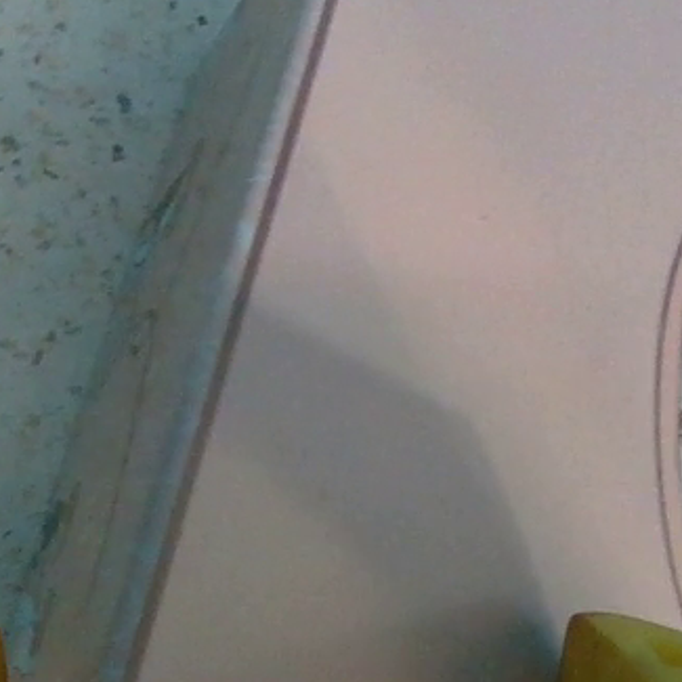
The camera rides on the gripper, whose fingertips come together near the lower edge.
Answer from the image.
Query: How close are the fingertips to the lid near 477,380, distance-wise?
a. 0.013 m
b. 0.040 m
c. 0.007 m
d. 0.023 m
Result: b
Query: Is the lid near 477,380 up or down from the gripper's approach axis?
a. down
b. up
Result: b
